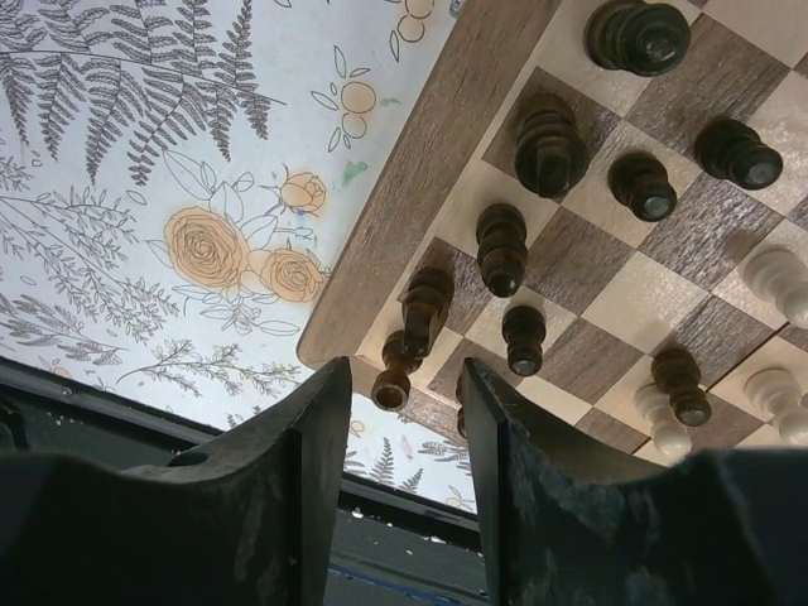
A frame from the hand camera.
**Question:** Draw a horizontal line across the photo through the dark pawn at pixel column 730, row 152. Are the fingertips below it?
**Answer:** Yes.

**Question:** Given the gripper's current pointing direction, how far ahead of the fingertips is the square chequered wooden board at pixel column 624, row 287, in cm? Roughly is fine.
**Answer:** About 3cm, forward only.

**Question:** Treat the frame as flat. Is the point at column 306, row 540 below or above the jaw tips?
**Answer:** The point at column 306, row 540 appears below the jaw tips in the frame.

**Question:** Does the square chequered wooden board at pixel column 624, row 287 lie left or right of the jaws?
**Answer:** Going by the photo, right.

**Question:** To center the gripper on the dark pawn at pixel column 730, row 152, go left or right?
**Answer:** It's right for the dark pawn at pixel column 730, row 152.

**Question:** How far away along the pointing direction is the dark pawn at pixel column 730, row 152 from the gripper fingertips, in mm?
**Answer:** Around 31mm forward.

